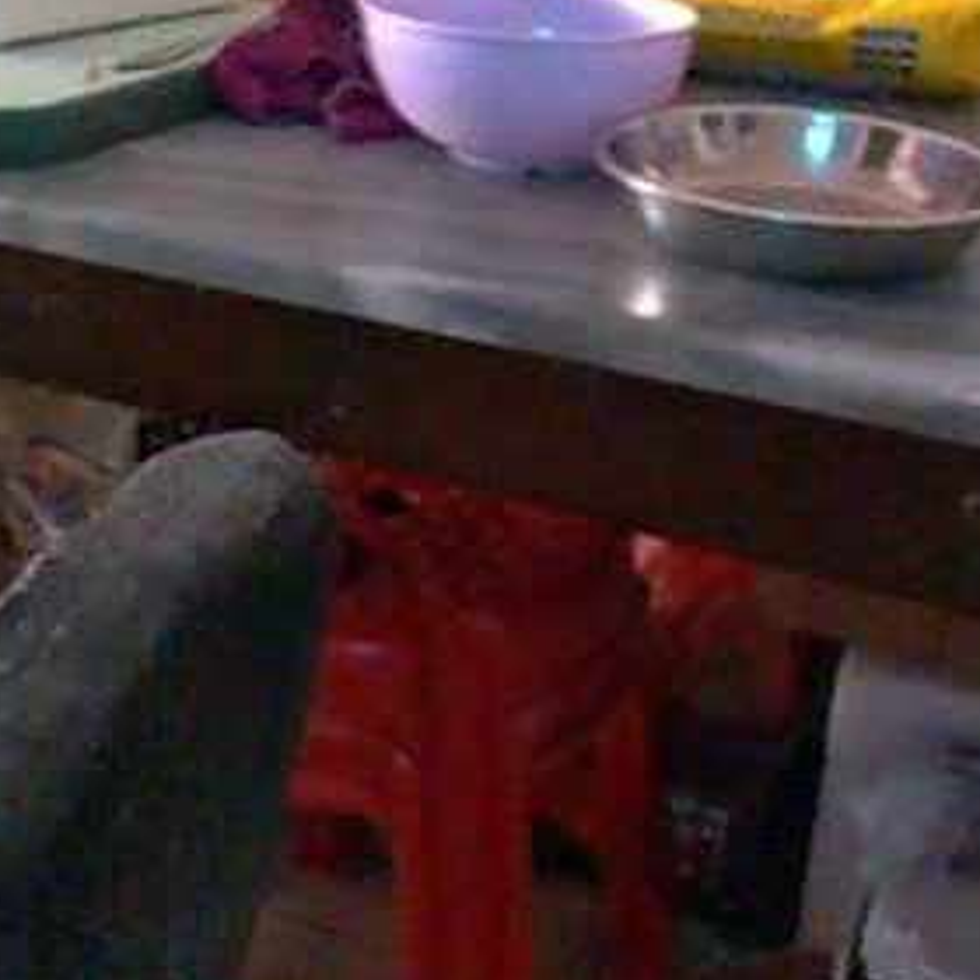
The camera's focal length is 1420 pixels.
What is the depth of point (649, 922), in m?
1.028
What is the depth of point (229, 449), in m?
0.091
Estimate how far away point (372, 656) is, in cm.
73.2
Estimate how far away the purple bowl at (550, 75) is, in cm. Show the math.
Physical span ≈ 12.0 cm
Endpoints: (379, 75), (680, 75)
Span in pixels = 680 - 379 = 301 px
Depth = focal length * physical span / span in pixels = 1420 * 12.0 / 301 = 56.6 cm
